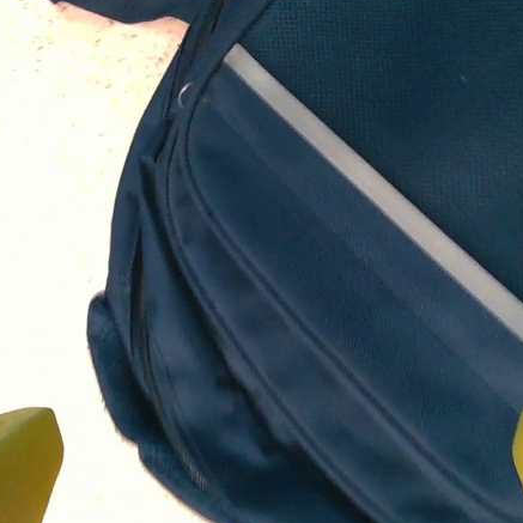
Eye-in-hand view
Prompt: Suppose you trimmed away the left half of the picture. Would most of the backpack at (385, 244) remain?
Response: Yes

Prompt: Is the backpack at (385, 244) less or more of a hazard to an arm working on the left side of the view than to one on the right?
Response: Less

